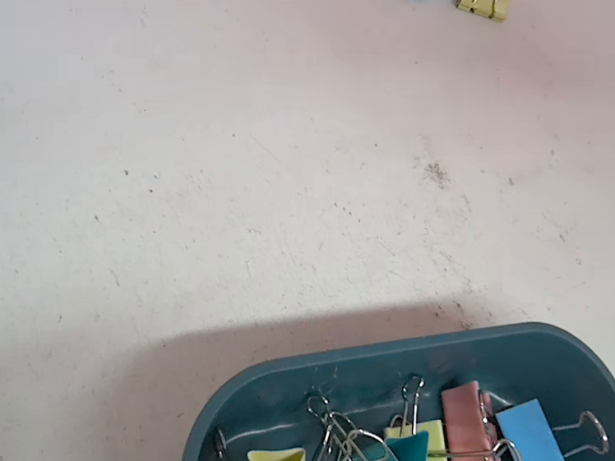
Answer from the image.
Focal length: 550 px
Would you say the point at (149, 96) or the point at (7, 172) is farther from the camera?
The point at (149, 96).
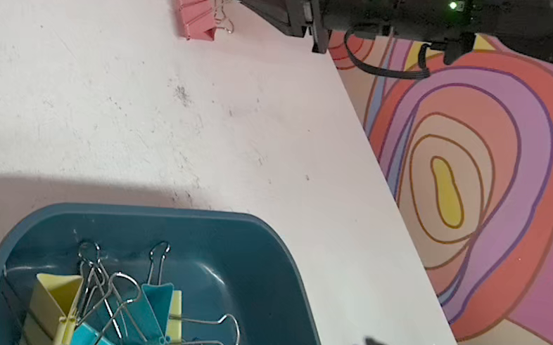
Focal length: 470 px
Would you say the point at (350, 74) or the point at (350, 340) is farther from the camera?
The point at (350, 74).
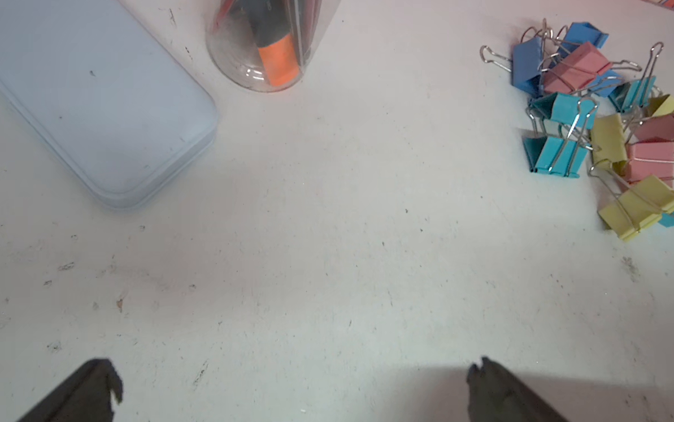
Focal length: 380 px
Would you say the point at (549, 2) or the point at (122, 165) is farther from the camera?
The point at (549, 2).
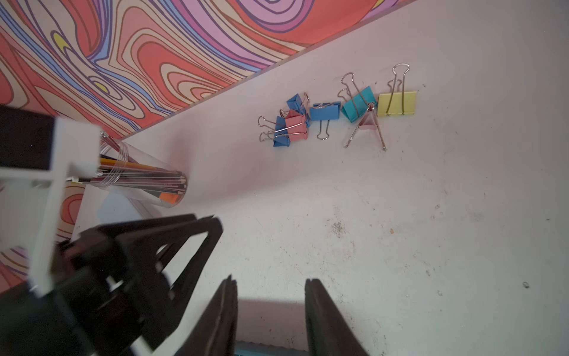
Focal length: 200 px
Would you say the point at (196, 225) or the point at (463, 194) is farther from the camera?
The point at (463, 194).
